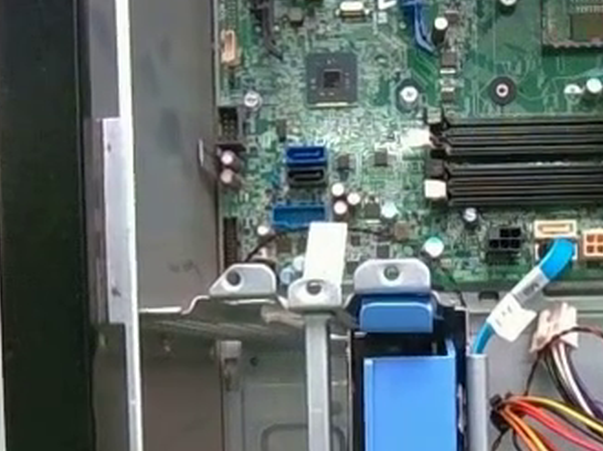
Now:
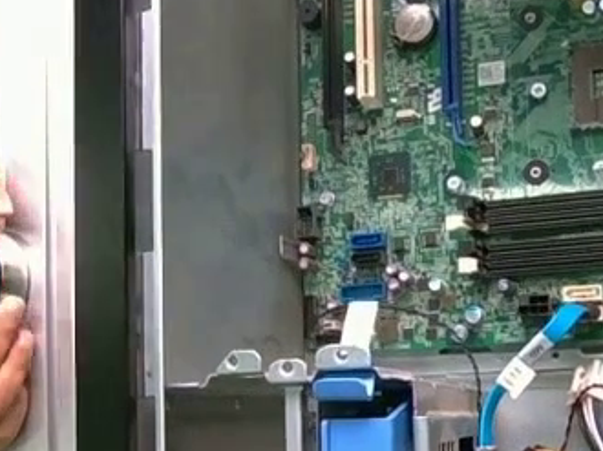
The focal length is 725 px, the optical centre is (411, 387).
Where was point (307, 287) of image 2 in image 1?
[226, 207]
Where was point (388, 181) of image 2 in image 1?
[329, 86]
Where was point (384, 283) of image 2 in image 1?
[327, 207]
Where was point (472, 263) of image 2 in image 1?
[440, 188]
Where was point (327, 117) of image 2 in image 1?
[256, 0]
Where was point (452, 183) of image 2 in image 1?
[407, 94]
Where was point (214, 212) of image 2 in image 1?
[138, 94]
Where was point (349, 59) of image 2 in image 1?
out of view
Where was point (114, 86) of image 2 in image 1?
out of view
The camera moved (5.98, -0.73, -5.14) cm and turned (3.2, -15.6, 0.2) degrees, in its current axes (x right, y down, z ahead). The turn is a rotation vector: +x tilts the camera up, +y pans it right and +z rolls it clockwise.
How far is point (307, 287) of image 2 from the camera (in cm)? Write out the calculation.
In image 1: (226, 207)
Lens distortion: small
Without the rotation = (226, 207) rotated by (-3.2, 15.6, -0.2) degrees = (428, 255)
Parallax in x = 428 − 307 = 121 px
Pixels from centre = 428 − 411 = 17 px
Depth = (focal length × move right − pixels from centre × move ahead) ÷ parallax = (725 × 5.98 − 17 × (-5.14)) ÷ 121 = (4335.5 − (-87.38)) ÷ 121 = 4422.88 ÷ 121 = 36.6 cm
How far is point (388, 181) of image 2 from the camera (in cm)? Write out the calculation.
In image 1: (329, 86)
Lens distortion: small
Without the rotation = (329, 86) rotated by (-3.2, 15.6, -0.2) degrees = (526, 131)
Parallax in x = 526 − 388 = 138 px
Pixels from centre = 526 − 411 = 115 px
Depth = (focal length × move right − pixels from centre × move ahead) ÷ parallax = (725 × 5.98 − 115 × (-5.14)) ÷ 138 = (4335.5 − (-591.1)) ÷ 138 = 4926.6 ÷ 138 = 35.7 cm
